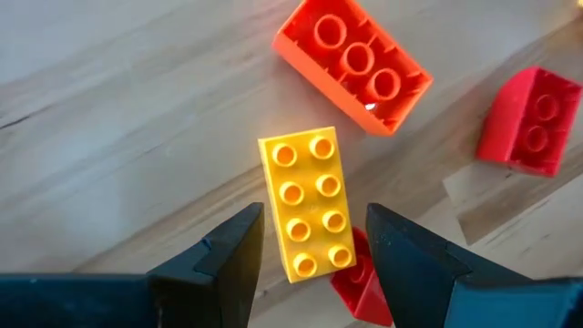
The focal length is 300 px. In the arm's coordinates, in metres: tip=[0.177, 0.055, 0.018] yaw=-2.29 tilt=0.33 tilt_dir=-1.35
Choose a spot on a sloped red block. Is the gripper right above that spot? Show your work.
Sloped red block: pixel (529, 120)
Where the gripper would land: (311, 209)
Error right in the image ≈ 0.114 m
Error up in the image ≈ 0.039 m
Image right, in the arm's axes = (cos(yaw), sin(yaw)) = (cos(-2.29), sin(-2.29)) = (-0.659, -0.752)
Image up, in the arm's axes = (-sin(yaw), cos(yaw)) = (0.752, -0.659)
Move = error right · image right + error up · image up = 0.114 · (-0.659, -0.752) + 0.039 · (0.752, -0.659) = (-0.046, -0.111) m
Target = tip + move = (0.177, 0.055) + (-0.046, -0.111) = (0.131, -0.056) m
Length of the move = √((-0.046)² + (-0.111)²) = 0.120 m
Lined up (within 0.02 m)? 0.120 ≥ 0.02, so no
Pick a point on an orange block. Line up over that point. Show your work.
Orange block: pixel (353, 60)
Where the gripper would land: (311, 209)
Error right in the image ≈ 0.020 m
Error up in the image ≈ 0.062 m
Image right, in the arm's axes = (cos(yaw), sin(yaw)) = (cos(-2.29), sin(-2.29)) = (-0.659, -0.752)
Image up, in the arm's axes = (-sin(yaw), cos(yaw)) = (0.752, -0.659)
Move = error right · image right + error up · image up = 0.020 · (-0.659, -0.752) + 0.062 · (0.752, -0.659) = (0.033, -0.056) m
Target = tip + move = (0.177, 0.055) + (0.033, -0.056) = (0.210, -0.001) m
Length of the move = √(0.033² + (-0.056)²) = 0.065 m
Lined up before moving (within 0.02 m)? 0.065 ≥ 0.02, so no
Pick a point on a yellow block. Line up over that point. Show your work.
Yellow block: pixel (308, 204)
Where the gripper would land: (311, 209)
Error right in the image ≈ -0.001 m
Error up in the image ≈ 0.002 m
Image right, in the arm's axes = (cos(yaw), sin(yaw)) = (cos(-2.29), sin(-2.29)) = (-0.659, -0.752)
Image up, in the arm's axes = (-sin(yaw), cos(yaw)) = (0.752, -0.659)
Move = error right · image right + error up · image up = -0.001 · (-0.659, -0.752) + 0.002 · (0.752, -0.659) = (0.002, -0.001) m
Target = tip + move = (0.177, 0.055) + (0.002, -0.001) = (0.179, 0.054) m
Length of the move = √(0.002² + (-0.001)²) = 0.002 m
Lined up before moving (within 0.02 m)? 0.002 < 0.02, so yes
